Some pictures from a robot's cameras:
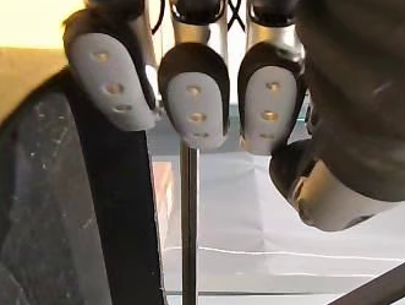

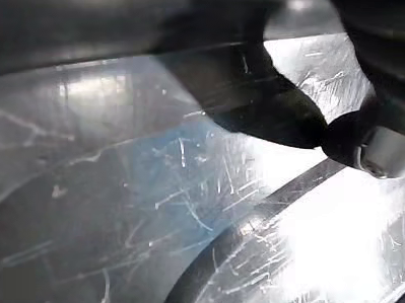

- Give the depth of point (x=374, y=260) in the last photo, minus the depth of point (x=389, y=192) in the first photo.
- 59 millimetres
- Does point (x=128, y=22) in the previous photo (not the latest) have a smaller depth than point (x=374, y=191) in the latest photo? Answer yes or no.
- yes
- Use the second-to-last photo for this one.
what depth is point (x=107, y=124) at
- 145 millimetres
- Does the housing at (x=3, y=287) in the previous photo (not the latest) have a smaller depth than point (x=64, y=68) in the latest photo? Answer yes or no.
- no
